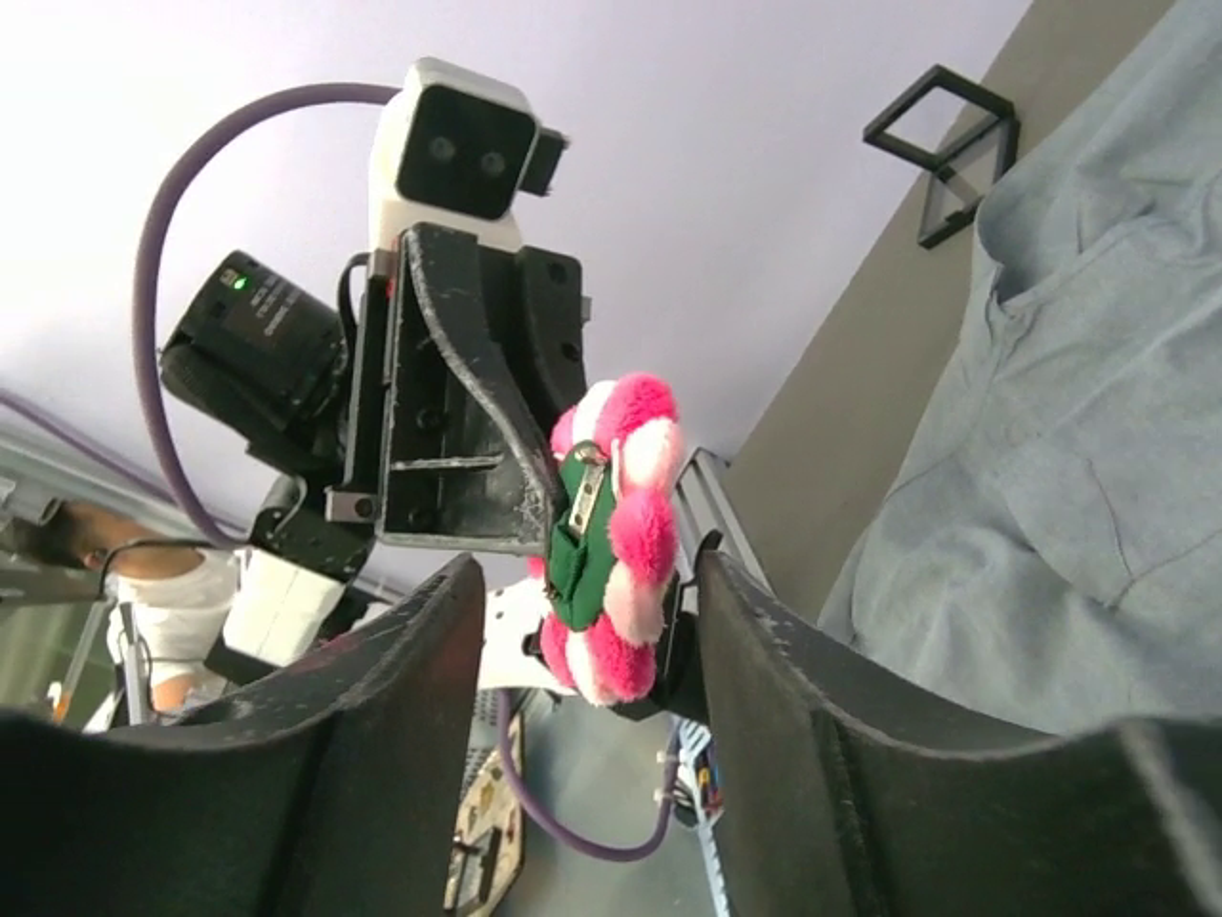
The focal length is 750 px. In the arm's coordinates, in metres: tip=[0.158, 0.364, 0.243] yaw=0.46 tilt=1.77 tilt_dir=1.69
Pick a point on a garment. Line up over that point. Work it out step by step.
Garment: pixel (1033, 574)
Going straight down, the gripper lands at: (597, 568)
Error right in the image: about 0.011 m
Error up in the image: about 0.132 m
Image right, in the arm's axes = (cos(yaw), sin(yaw)) = (cos(0.46), sin(0.46)) = (0.896, 0.444)
Image up, in the arm's axes = (-sin(yaw), cos(yaw)) = (-0.444, 0.896)
Move = error right * image right + error up * image up = 0.011 * (0.896, 0.444) + 0.132 * (-0.444, 0.896) = (-0.049, 0.123) m
Target = tip + move = (0.158, 0.364) + (-0.049, 0.123) = (0.109, 0.487) m
Length of the move = sqrt((-0.049)^2 + 0.123^2) = 0.132 m
Lined up before moving (within 0.02 m)? 0.132 >= 0.02, so no
